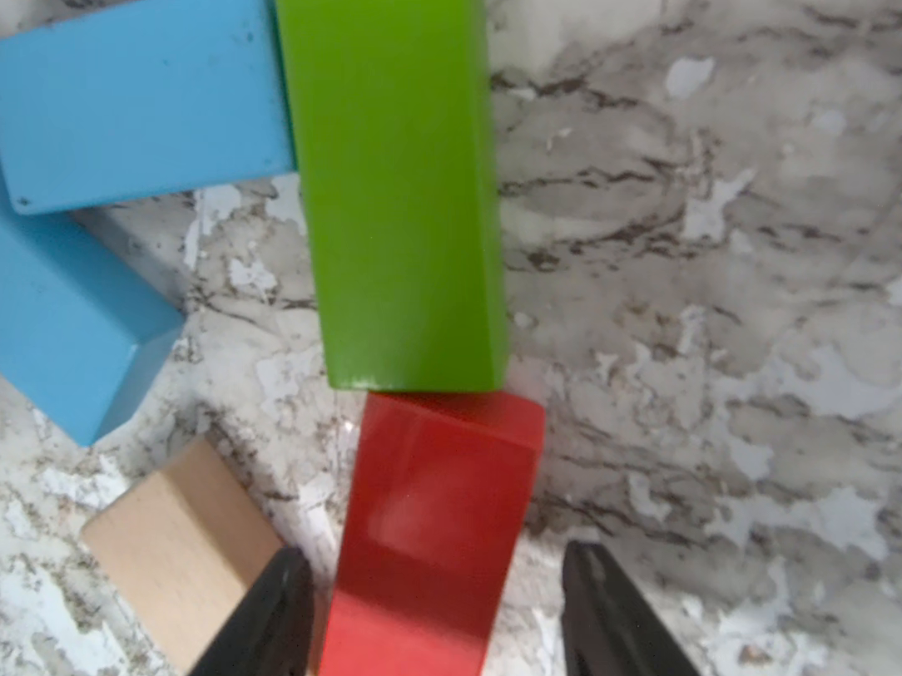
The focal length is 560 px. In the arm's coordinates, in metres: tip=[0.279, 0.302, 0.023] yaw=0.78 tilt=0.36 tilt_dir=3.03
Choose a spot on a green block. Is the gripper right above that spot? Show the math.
Green block: at (394, 166)
Going straight down, the gripper lands at: (428, 584)
Gap right in the image ≈ -0.005 m
Gap up in the image ≈ 0.065 m
Image right, in the arm's axes = (cos(yaw), sin(yaw)) = (cos(0.78), sin(0.78)) = (0.711, 0.703)
Image up, in the arm's axes = (-sin(yaw), cos(yaw)) = (-0.703, 0.711)
Move = gap right × image right + gap up × image up = -0.005 × (0.711, 0.703) + 0.065 × (-0.703, 0.711) = (-0.049, 0.043) m
Goal = tip + move = (0.279, 0.302) + (-0.049, 0.043) = (0.230, 0.345) m
Distance to move = √((-0.049)² + 0.043²) = 0.065 m
Lined up (within 0.02 m)? 0.065 ≥ 0.02, so no
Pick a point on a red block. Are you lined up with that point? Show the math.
Red block: at (435, 486)
Going straight down, the gripper lands at: (428, 584)
Gap right in the image ≈ 0.002 m
Gap up in the image ≈ 0.018 m
Image right, in the arm's axes = (cos(yaw), sin(yaw)) = (cos(0.78), sin(0.78)) = (0.711, 0.703)
Image up, in the arm's axes = (-sin(yaw), cos(yaw)) = (-0.703, 0.711)
Move = gap right × image right + gap up × image up = 0.002 × (0.711, 0.703) + 0.018 × (-0.703, 0.711) = (-0.011, 0.014) m
Goal = tip + move = (0.279, 0.302) + (-0.011, 0.014) = (0.268, 0.316) m
Distance to move = √((-0.011)² + 0.014²) = 0.018 m
Lined up (within 0.02 m)? 0.018 < 0.02, so yes
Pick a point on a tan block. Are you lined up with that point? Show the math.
Tan block: at (177, 540)
Going straight down, the gripper lands at: (428, 584)
Gap right in the image ≈ -0.051 m
Gap up in the image ≈ -0.003 m
Image right, in the arm's axes = (cos(yaw), sin(yaw)) = (cos(0.78), sin(0.78)) = (0.711, 0.703)
Image up, in the arm's axes = (-sin(yaw), cos(yaw)) = (-0.703, 0.711)
Move = gap right × image right + gap up × image up = -0.051 × (0.711, 0.703) + (-0.003) × (-0.703, 0.711) = (-0.034, -0.038) m
Goal = tip + move = (0.279, 0.302) + (-0.034, -0.038) = (0.245, 0.264) m
Distance to move = √((-0.034)² + (-0.038)²) = 0.051 m
Lined up (within 0.02 m)? 0.051 ≥ 0.02, so no
